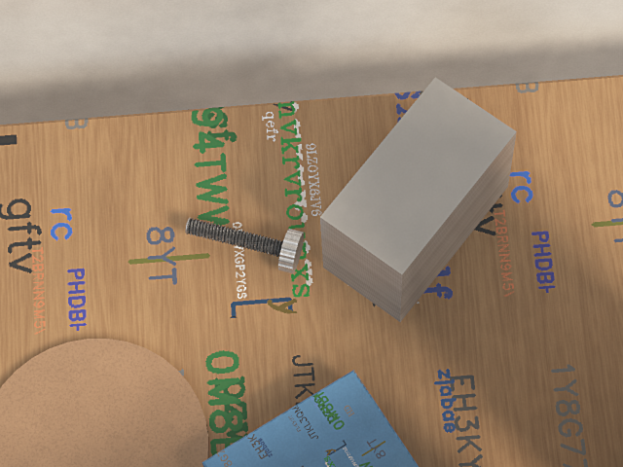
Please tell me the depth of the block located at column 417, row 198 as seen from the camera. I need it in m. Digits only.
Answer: 0.866
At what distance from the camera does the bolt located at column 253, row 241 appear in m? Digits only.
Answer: 0.913
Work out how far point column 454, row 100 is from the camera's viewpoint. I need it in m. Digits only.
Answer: 0.882
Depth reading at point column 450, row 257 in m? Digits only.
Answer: 0.917
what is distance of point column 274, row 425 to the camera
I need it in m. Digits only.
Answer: 0.867
